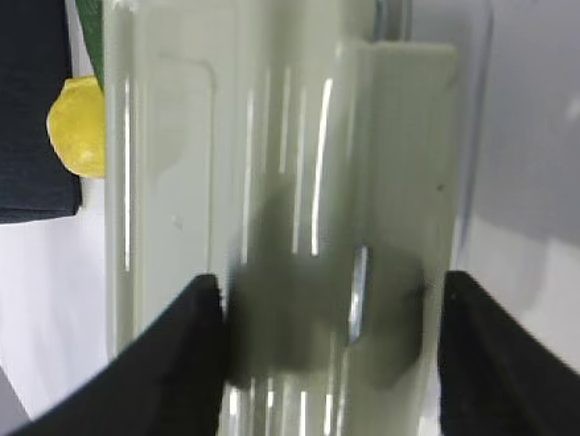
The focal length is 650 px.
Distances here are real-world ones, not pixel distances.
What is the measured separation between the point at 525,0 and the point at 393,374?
8.3 centimetres

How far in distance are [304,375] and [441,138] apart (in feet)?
0.148

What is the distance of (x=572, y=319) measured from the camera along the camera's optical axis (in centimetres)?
13.5

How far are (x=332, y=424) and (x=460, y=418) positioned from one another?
2.2 centimetres

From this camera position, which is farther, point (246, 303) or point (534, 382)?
point (246, 303)

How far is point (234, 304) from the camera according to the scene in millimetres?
114

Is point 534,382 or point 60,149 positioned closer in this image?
point 534,382

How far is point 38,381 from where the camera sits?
55.3cm

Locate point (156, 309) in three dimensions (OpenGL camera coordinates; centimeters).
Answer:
(-3.0, -2.1, -15.2)

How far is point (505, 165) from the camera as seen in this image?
14.3 cm

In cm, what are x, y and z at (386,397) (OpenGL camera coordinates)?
(1.6, -3.0, -11.0)

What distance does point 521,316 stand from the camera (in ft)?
0.479

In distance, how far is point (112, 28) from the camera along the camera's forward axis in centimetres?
14.4

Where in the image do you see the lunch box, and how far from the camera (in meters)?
[278,151], 0.102 meters

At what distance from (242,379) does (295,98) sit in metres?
0.050

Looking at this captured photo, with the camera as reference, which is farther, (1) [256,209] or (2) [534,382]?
(1) [256,209]

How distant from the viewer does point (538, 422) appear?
0.237ft

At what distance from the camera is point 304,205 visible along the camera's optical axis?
0.333 feet
